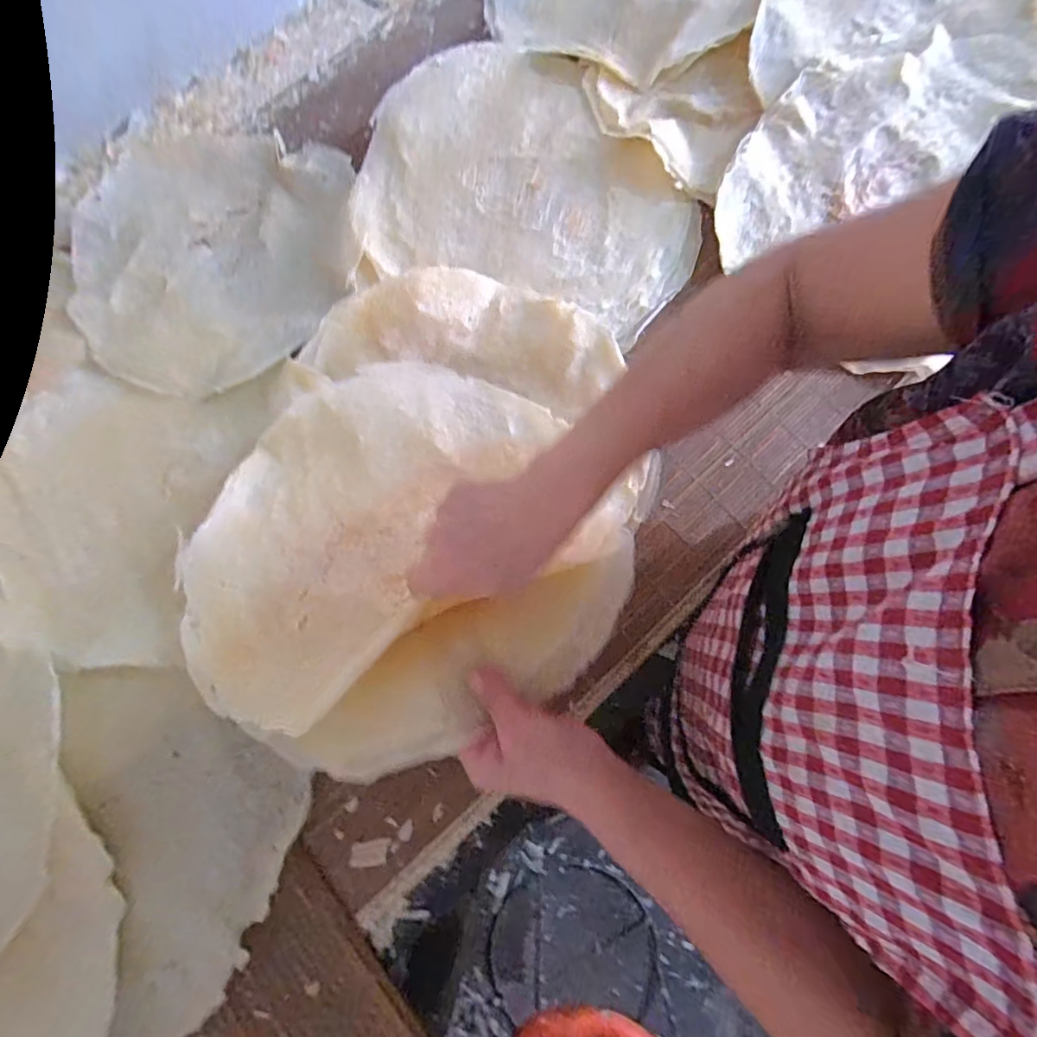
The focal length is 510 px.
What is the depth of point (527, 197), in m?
0.569
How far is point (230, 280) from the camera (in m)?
0.554
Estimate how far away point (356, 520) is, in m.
0.394
